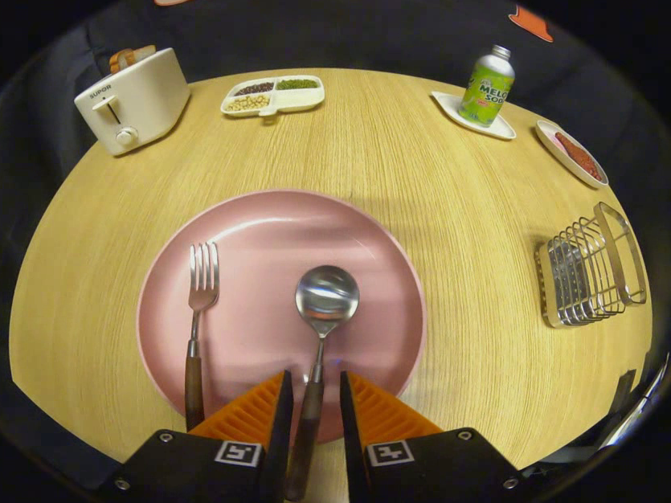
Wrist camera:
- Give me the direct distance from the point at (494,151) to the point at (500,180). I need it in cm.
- 7.5 centimetres
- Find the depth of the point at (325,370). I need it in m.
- 0.157 metres
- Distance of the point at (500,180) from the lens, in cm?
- 26.5 centimetres
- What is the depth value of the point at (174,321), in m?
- 0.165 metres
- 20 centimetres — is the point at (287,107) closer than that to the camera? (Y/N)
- N
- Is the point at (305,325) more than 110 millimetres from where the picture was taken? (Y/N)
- Y
